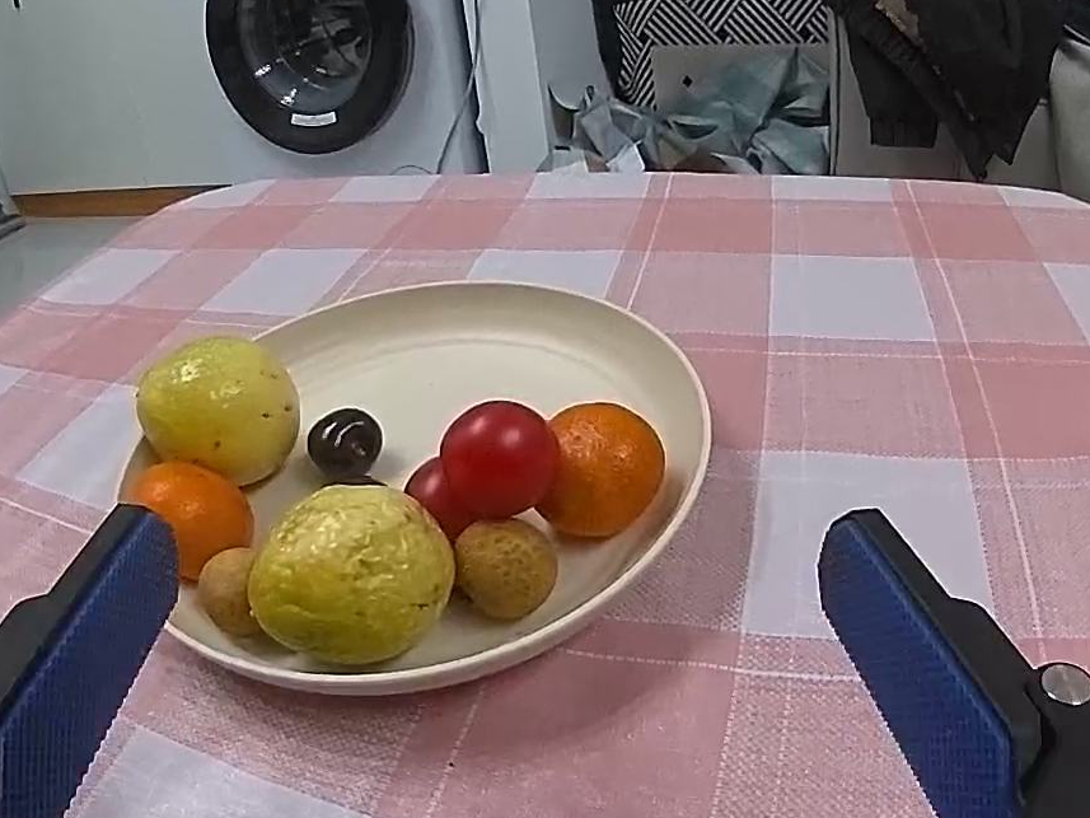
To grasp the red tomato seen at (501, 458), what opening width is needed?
~1.3 inches
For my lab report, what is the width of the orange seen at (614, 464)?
~1.2 inches
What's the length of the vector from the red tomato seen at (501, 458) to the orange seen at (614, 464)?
~1.3 inches
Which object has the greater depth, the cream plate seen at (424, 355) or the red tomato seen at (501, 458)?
the cream plate
